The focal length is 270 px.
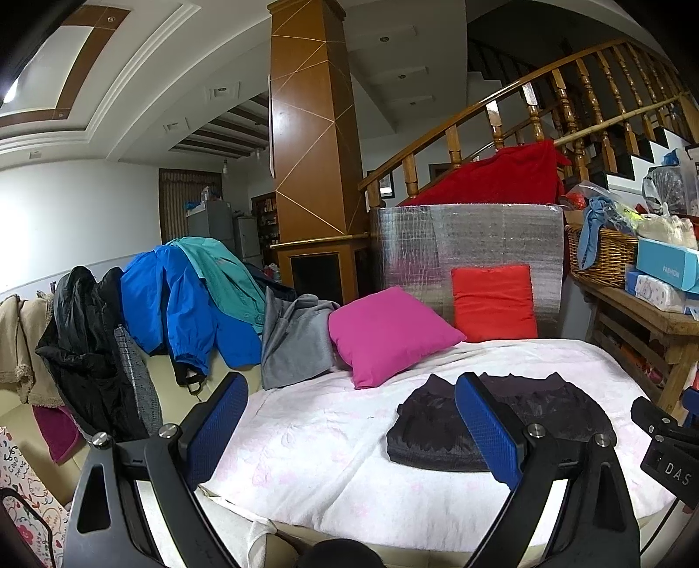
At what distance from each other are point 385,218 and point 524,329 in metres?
0.849

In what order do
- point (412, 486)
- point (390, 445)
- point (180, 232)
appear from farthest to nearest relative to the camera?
point (180, 232) > point (390, 445) > point (412, 486)

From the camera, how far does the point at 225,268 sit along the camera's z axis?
2.879 ft

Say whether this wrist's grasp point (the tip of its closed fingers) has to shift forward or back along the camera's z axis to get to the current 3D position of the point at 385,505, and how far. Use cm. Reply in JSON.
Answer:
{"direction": "forward", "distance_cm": 24.7}

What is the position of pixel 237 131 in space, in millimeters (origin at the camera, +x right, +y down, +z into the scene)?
(-1708, -2538, 3218)

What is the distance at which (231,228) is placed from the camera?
4270 mm

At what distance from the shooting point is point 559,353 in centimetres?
75.0

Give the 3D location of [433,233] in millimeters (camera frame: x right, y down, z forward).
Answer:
(410, -323, 1253)

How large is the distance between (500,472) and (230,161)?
572.9 cm

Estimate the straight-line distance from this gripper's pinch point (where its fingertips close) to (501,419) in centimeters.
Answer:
7.6

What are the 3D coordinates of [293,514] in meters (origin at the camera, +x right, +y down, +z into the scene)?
(-0.106, 0.404, 0.376)

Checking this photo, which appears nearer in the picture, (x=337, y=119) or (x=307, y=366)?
(x=307, y=366)

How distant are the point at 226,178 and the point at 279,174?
13.759ft

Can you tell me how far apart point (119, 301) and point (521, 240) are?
160.3 cm

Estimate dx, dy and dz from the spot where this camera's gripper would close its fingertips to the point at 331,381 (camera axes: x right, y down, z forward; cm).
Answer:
(-5.9, 23.1, 71.7)

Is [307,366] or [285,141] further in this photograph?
[285,141]

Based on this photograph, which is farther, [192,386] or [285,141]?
[285,141]

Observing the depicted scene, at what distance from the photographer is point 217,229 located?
13.005ft

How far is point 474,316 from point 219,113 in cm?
347.5

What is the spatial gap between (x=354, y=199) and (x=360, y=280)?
1.359 feet

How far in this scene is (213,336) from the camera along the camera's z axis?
26.60 inches

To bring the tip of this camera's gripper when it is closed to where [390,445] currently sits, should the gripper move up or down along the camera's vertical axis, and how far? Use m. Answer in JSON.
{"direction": "down", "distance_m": 0.252}

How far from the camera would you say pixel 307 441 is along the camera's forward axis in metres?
0.568

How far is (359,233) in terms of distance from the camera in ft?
4.271

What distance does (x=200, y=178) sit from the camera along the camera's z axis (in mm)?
4013

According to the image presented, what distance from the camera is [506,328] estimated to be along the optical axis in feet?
3.292

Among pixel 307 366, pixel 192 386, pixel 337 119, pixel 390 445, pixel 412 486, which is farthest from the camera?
pixel 337 119
